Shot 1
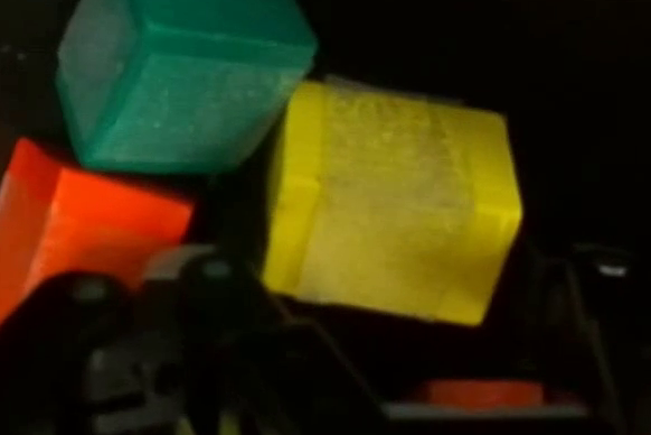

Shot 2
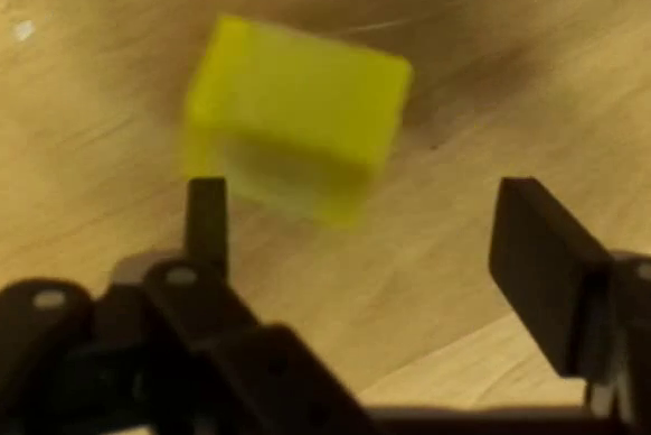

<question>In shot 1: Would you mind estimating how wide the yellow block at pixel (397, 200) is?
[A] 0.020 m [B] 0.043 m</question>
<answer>B</answer>
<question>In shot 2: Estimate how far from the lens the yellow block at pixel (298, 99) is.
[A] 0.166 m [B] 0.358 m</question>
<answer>A</answer>
